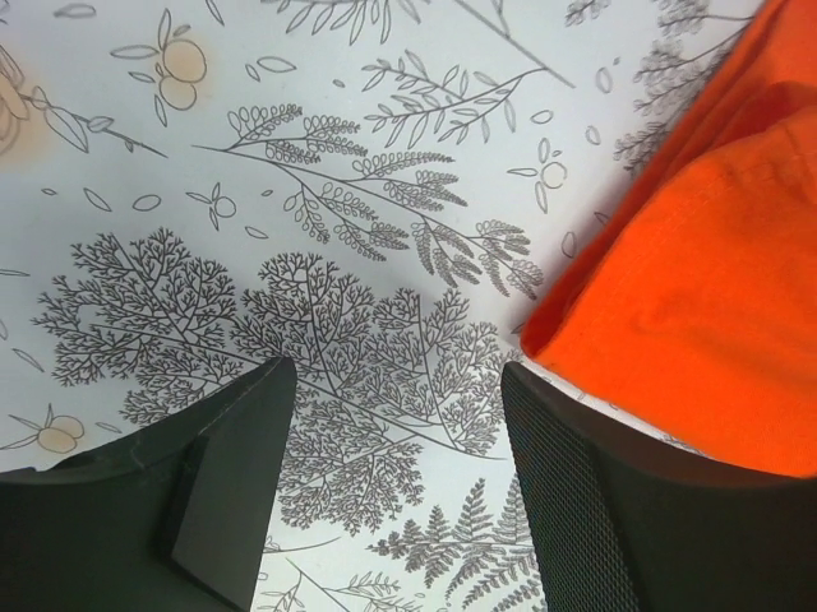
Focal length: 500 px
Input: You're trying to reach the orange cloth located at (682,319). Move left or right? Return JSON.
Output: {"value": "right"}
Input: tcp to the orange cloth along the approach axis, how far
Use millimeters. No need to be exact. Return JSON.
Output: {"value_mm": 34}
